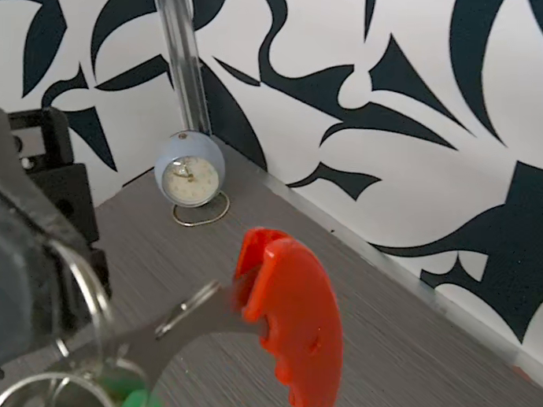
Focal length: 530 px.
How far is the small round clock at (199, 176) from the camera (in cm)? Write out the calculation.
True size ≈ 8.4 cm
Edge pixels: (157, 183), (224, 172)
Size in pixels = √((224 - 157)² + (183 - 172)²) = 68 px
Depth = focal length · true size / size in pixels = 530 · 8.4 / 68 = 65.5 cm
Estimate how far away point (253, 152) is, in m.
0.787
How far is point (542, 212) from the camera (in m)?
0.451
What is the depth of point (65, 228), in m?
0.096
